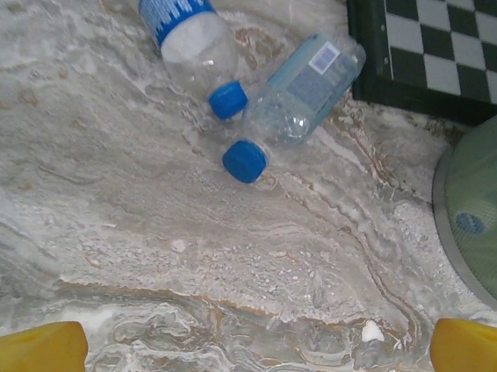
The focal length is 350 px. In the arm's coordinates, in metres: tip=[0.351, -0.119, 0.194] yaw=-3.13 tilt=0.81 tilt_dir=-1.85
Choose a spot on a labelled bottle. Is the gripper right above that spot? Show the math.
Labelled bottle: pixel (298, 96)
Going straight down, the gripper lands at: (189, 331)
Offset right in the picture ≈ 0.069 m
Offset up in the picture ≈ 0.175 m
Picture right, in the arm's axes = (cos(yaw), sin(yaw)) = (cos(-3.13), sin(-3.13)) = (-1.000, -0.012)
Picture up, in the arm's axes = (-sin(yaw), cos(yaw)) = (0.012, -1.000)
Move = offset right * picture right + offset up * picture up = 0.069 * (-1.000, -0.012) + 0.175 * (0.012, -1.000) = (-0.067, -0.176) m
Target = tip + move = (0.351, -0.119) + (-0.067, -0.176) = (0.284, -0.295) m
Length of the move = sqrt((-0.067)^2 + (-0.176)^2) = 0.188 m
Lined up (within 0.02 m)? 0.188 >= 0.02, so no
